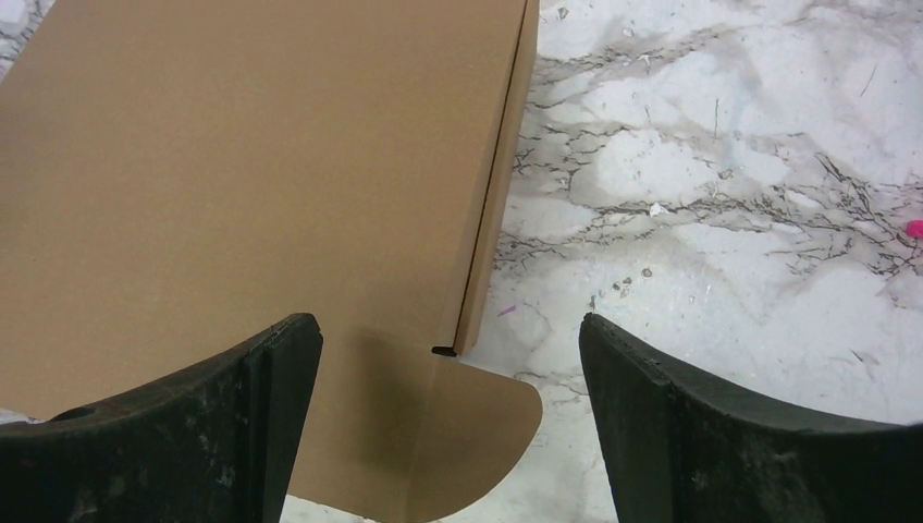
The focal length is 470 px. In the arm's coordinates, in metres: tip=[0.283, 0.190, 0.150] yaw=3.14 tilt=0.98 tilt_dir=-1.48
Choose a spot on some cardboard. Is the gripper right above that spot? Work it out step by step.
Cardboard: at (258, 149)
Spot straight below the gripper: (488, 319)
Gap right in the image ≈ -0.087 m
Gap up in the image ≈ 0.074 m
Image right, in the arm's axes = (cos(yaw), sin(yaw)) = (cos(3.14), sin(3.14)) = (-1.000, 0.002)
Image up, in the arm's axes = (-sin(yaw), cos(yaw)) = (-0.002, -1.000)
Move = gap right * image right + gap up * image up = -0.087 * (-1.000, 0.002) + 0.074 * (-0.002, -1.000) = (0.087, -0.074) m
Target = tip + move = (0.283, 0.190) + (0.087, -0.074) = (0.370, 0.116) m
Distance to move = sqrt(0.087^2 + (-0.074)^2) = 0.114 m
Lined up (within 0.02 m)? 0.114 >= 0.02, so no
